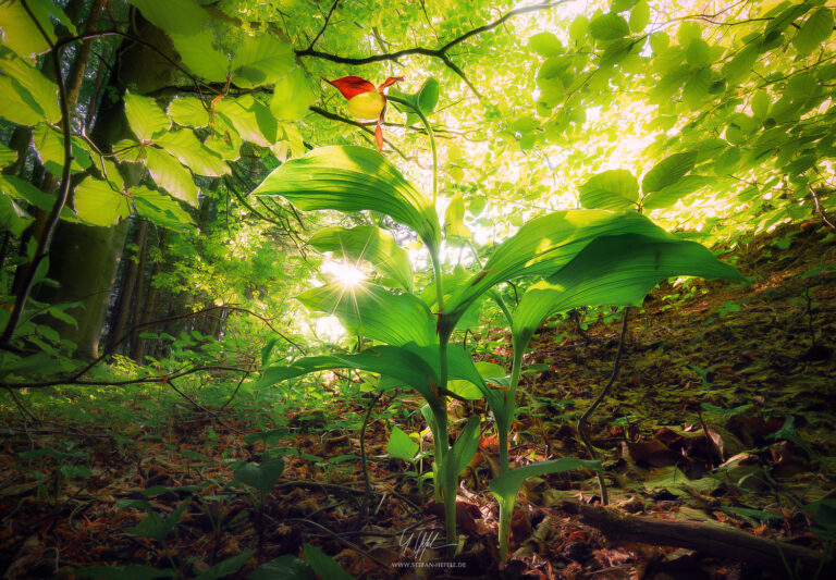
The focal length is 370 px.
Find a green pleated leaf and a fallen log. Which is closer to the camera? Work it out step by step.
Green pleated leaf: at (541, 250), depth: about 29.1 cm
Fallen log: at (703, 539), depth: about 25.6 cm
Compare the depths: 25.6 < 29.1
Closer: fallen log
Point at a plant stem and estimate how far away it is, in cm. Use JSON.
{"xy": [598, 402], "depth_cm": 33.6}
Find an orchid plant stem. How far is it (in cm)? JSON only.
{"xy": [444, 367], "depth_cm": 29.8}
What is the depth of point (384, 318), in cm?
31.3
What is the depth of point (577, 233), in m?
0.290
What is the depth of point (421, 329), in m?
0.318
